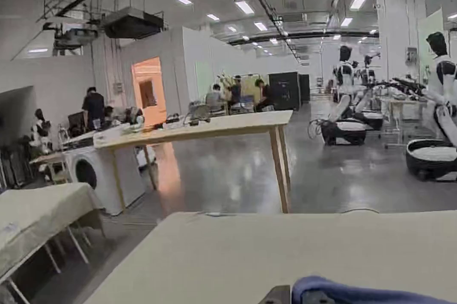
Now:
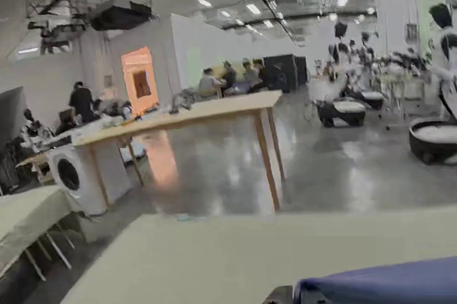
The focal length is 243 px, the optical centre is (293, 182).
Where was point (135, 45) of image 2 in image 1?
[146, 55]
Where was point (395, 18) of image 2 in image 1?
[396, 41]
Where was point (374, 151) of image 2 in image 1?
[373, 168]
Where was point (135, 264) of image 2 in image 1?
[179, 252]
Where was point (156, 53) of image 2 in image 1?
[166, 64]
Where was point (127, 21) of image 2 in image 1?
[139, 30]
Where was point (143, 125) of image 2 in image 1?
[166, 134]
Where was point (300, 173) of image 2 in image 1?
[304, 187]
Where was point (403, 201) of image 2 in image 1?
[398, 212]
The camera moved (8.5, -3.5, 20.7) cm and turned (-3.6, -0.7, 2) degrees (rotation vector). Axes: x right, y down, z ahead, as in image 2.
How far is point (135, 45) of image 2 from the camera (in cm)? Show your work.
Match in image 1: (146, 55)
Lens distortion: too large to triangulate
Depth by eye: about 508.8 cm
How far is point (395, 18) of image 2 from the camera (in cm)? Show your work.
Match in image 1: (396, 41)
Lens distortion: too large to triangulate
Depth by eye: about 407.8 cm
